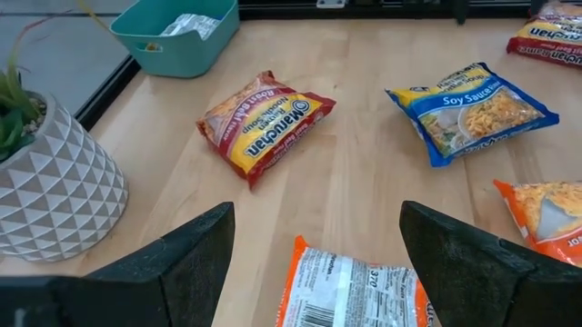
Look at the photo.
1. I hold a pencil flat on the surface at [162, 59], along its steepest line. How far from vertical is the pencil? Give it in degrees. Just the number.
7
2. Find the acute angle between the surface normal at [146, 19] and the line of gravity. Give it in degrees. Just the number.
85
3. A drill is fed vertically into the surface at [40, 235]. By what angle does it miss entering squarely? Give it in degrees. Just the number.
89
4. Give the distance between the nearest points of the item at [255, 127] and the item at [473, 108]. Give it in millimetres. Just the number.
60
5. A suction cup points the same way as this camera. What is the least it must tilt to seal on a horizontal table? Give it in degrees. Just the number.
38
